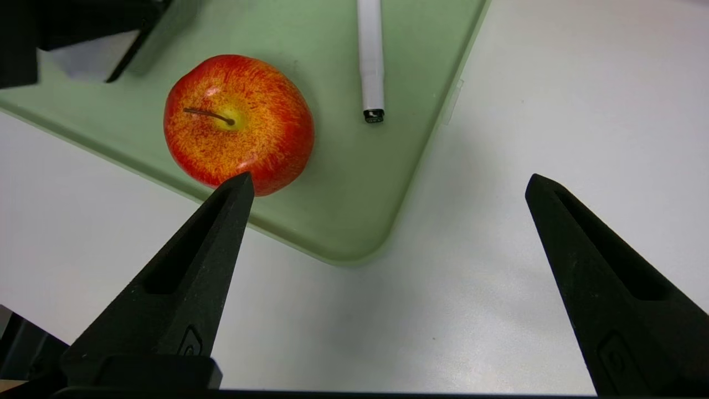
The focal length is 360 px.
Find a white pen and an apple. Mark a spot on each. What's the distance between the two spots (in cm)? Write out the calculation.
White pen: at (368, 25), depth ≈ 22.7 cm
Apple: at (237, 122), depth ≈ 18.6 cm
Offset in the image plane ≈ 9.9 cm
Depth offset = 22.7 − 18.6 = 4.1 cm
Total distance = √(offset in the image plane² + depth offset²) = √(9.9² + 4.1²) = 10.7 cm
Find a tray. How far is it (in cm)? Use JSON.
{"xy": [330, 214], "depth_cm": 23.9}
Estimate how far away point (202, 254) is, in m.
0.08
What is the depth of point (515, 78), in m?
0.23
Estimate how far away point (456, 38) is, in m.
0.23
